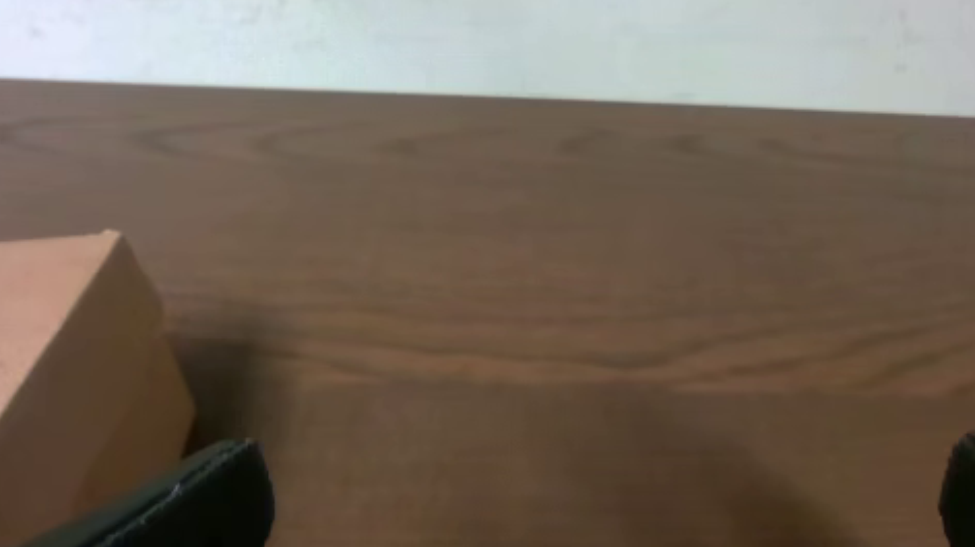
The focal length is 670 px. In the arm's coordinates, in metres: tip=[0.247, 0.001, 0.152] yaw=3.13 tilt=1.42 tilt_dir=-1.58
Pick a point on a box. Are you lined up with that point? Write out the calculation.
Box: pixel (63, 382)
Spot straight below the gripper: below the picture
Error right in the picture ≈ -0.161 m
Error up in the picture ≈ 0.085 m
Picture right, in the arm's axes = (cos(yaw), sin(yaw)) = (cos(3.13), sin(3.13)) = (-1.000, 0.012)
Picture up, in the arm's axes = (-sin(yaw), cos(yaw)) = (-0.012, -1.000)
Move = error right · picture right + error up · picture up = -0.161 · (-1.000, 0.012) + 0.085 · (-0.012, -1.000) = (0.160, -0.087) m
New position = tip + move = (0.247, 0.001) + (0.160, -0.087) = (0.407, -0.086) m
Distance to move = √(0.160² + (-0.087)²) = 0.182 m
Lined up (within 0.02 m)? 0.182 ≥ 0.02, so no
